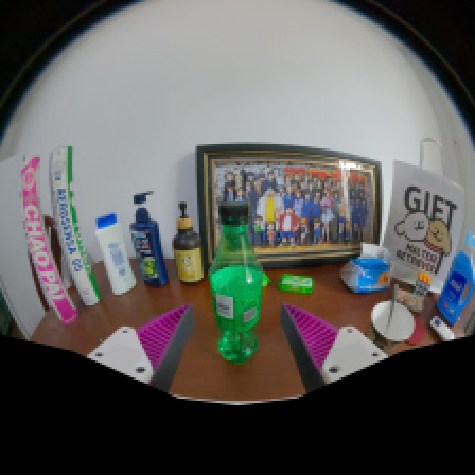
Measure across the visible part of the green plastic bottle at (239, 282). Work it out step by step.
Actual span ≈ 5.6 cm
Edges: (210, 282), (261, 282)
Apparent span = 261 - 210 = 51 px
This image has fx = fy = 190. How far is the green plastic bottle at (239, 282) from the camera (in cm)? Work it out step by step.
Depth = focal length * actual span / apparent span = 190 * 5.6 / 51 = 20.9 cm
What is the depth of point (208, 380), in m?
0.217
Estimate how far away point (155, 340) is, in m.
0.092
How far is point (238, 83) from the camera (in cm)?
43.5
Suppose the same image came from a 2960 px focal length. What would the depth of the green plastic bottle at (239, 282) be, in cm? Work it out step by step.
Depth = focal length * actual span / apparent span = 2960 * 5.6 / 51 = 325.0 cm
